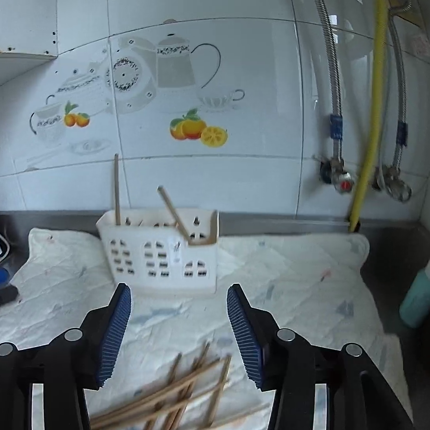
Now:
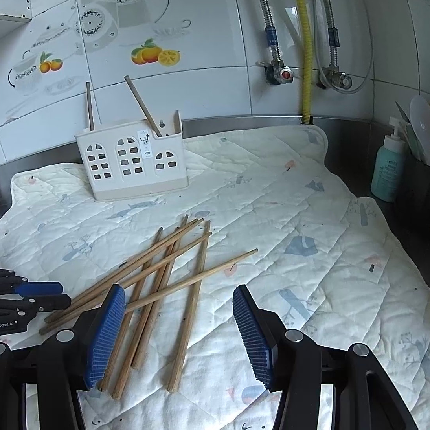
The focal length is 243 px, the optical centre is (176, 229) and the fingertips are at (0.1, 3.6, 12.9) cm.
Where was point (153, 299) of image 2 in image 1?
out of view
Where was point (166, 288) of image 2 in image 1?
out of view
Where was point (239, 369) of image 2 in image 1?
out of view
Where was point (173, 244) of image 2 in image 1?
[189, 386]
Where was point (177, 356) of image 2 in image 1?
out of view
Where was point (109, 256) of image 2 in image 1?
[125, 377]
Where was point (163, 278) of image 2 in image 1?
[174, 422]
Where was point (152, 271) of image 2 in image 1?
[164, 413]
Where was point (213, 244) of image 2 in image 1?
[229, 386]
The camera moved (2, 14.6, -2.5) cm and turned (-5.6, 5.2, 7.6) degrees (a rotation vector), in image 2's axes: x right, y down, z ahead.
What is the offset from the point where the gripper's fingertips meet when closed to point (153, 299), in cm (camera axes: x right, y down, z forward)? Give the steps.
Same point in image 1: out of view, so can't triangulate
Depth by eye: about 23.7 cm
Right of the camera: about -2.3 cm
Down from the camera: about 7.1 cm
From the fingertips = (right, down, depth) - fingertips = (-2.3, 7.1, 23.7) - (0.1, 3.6, 12.9) = (-2.4, 3.5, 10.8) cm
Between the fingers? no
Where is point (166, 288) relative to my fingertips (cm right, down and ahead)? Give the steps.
Same point in image 1: out of view, so can't triangulate
Depth by eye: about 24.6 cm
Right of the camera: about -1.1 cm
Down from the camera: about 6.1 cm
From the fingertips = (right, down, depth) - fingertips = (-1.1, 6.1, 24.6) - (0.1, 3.6, 12.9) = (-1.2, 2.5, 11.7) cm
Between the fingers? no
